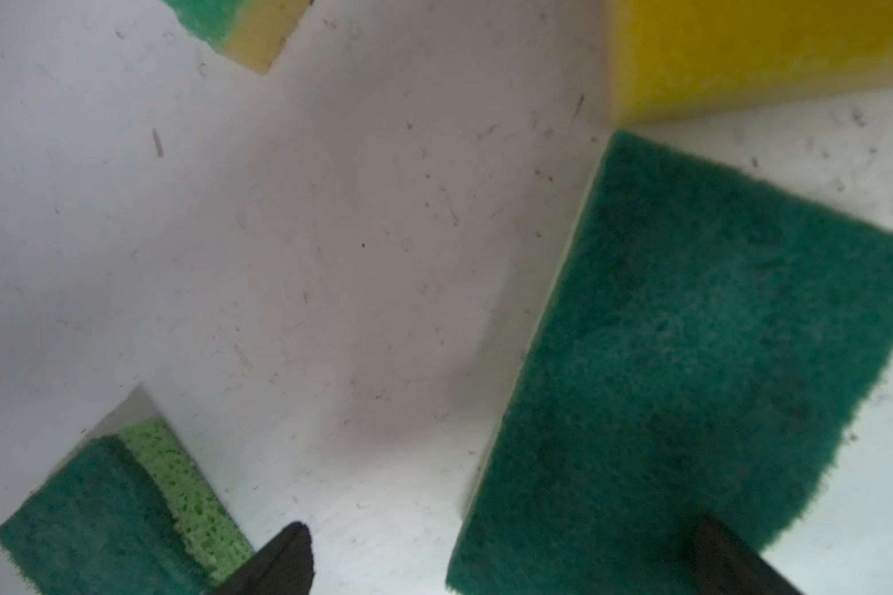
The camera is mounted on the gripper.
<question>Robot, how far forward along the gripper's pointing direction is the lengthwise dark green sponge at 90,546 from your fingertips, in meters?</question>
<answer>The lengthwise dark green sponge at 90,546: 0.026 m.</answer>
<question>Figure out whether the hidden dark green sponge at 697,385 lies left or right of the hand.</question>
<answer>Pretty sure it's right.</answer>
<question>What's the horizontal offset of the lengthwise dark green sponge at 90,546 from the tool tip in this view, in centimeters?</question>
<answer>Roughly 14.1 cm to the left.</answer>
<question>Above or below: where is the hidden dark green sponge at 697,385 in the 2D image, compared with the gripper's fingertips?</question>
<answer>In the 2D image, the hidden dark green sponge at 697,385 is above the gripper's fingertips.</answer>
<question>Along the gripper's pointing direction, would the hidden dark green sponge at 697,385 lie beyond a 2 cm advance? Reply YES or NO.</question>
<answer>NO</answer>
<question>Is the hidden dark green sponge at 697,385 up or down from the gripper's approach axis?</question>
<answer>You'd move up.</answer>
